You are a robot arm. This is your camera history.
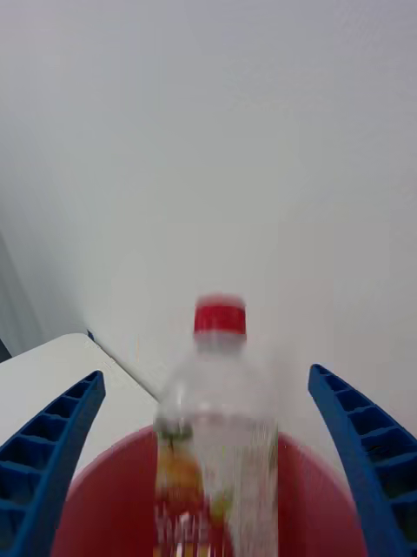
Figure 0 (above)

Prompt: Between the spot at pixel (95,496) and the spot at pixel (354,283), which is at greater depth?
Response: The spot at pixel (354,283)

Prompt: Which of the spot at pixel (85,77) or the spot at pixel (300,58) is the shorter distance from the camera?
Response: The spot at pixel (300,58)

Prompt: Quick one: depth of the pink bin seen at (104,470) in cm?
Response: 20.2 centimeters

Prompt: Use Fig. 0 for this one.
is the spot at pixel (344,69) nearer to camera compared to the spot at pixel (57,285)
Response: Yes

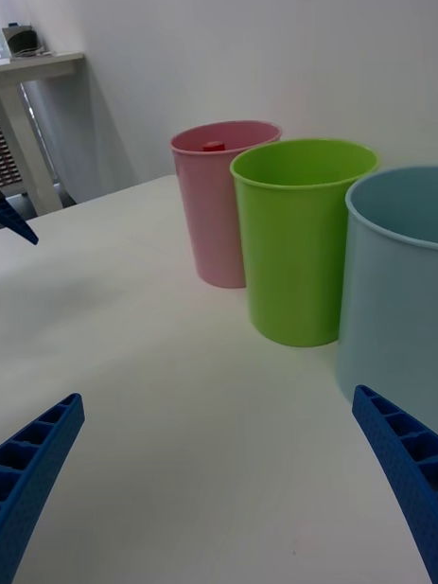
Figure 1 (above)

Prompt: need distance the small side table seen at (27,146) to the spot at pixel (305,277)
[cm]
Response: 150.6 centimeters

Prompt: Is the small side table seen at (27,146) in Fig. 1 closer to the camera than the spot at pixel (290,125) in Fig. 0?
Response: No

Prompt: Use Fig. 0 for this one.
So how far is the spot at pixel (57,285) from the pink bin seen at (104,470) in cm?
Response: 60.6 centimeters

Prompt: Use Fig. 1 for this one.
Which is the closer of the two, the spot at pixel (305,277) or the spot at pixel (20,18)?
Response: The spot at pixel (305,277)

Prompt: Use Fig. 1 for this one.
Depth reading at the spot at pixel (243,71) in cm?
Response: 71.4 centimeters

